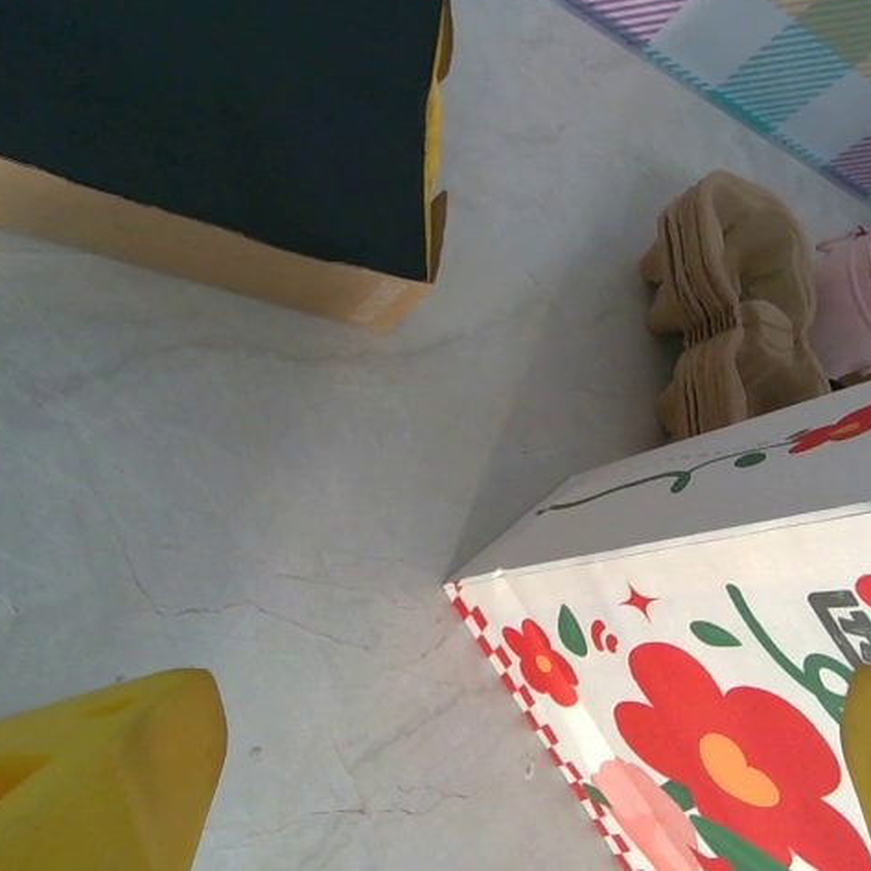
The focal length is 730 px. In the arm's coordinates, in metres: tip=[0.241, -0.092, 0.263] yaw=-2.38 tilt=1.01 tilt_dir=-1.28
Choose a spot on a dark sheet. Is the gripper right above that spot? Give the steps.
Dark sheet: pixel (255, 111)
Where the gripper would land: (155, 724)
Gap right in the image ≈ -0.014 m (measured parallel to the ground, though from here the point appears right of the landing spot)
Gap up in the image ≈ 0.262 m
Image right, in the arm's axes = (cos(yaw), sin(yaw)) = (cos(-2.38), sin(-2.38)) = (-0.724, -0.690)
Image up, in the arm's axes = (-sin(yaw), cos(yaw)) = (0.690, -0.724)
Move = gap right · image right + gap up · image up = -0.014 · (-0.724, -0.690) + 0.262 · (0.690, -0.724) = (0.191, -0.180) m
Goal = tip + move = (0.241, -0.092) + (0.191, -0.180) = (0.432, -0.272) m
Length of the move = √(0.191² + (-0.180)²) = 0.262 m
Lined up (within 0.02 m)? 0.262 ≥ 0.02, so no
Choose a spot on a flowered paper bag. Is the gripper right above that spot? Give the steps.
Flowered paper bag: pixel (680, 614)
Where the gripper would land: (155, 724)
Gap right in the image ≈ 0.132 m
Gap up in the image ≈ 0.034 m
Image right, in the arm's axes = (cos(yaw), sin(yaw)) = (cos(-2.38), sin(-2.38)) = (-0.724, -0.690)
Image up, in the arm's axes = (-sin(yaw), cos(yaw)) = (0.690, -0.724)
Move = gap right · image right + gap up · image up = 0.132 · (-0.724, -0.690) + 0.034 · (0.690, -0.724) = (-0.072, -0.116) m
Goal = tip + move = (0.241, -0.092) + (-0.072, -0.116) = (0.169, -0.208) m
Length of the move = √((-0.072)² + (-0.116)²) = 0.137 m
Lined up (within 0.02 m)? 0.137 ≥ 0.02, so no
